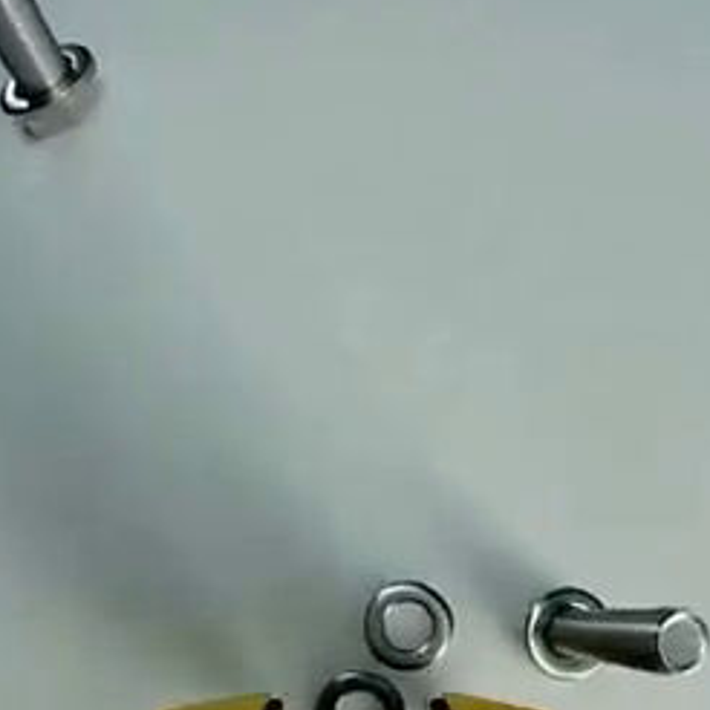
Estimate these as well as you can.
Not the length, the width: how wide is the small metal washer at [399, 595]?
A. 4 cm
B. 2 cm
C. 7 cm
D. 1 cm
B.
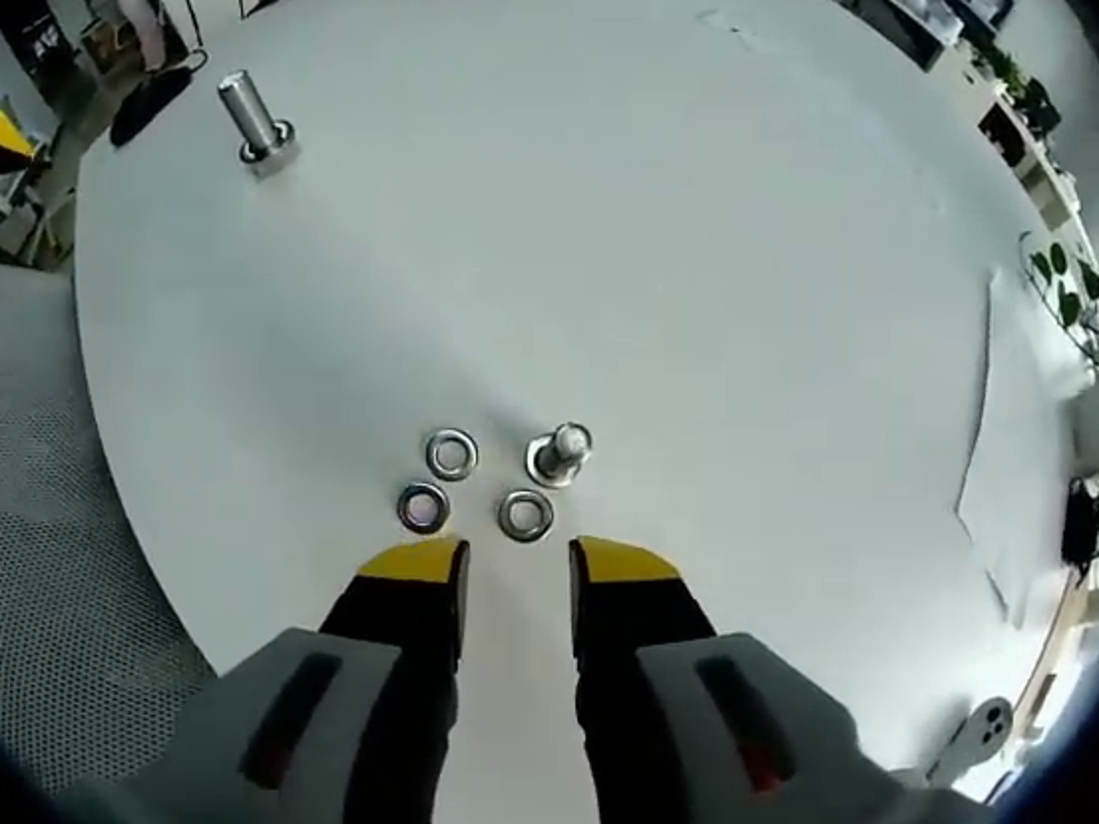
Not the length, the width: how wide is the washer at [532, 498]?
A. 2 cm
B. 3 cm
A.
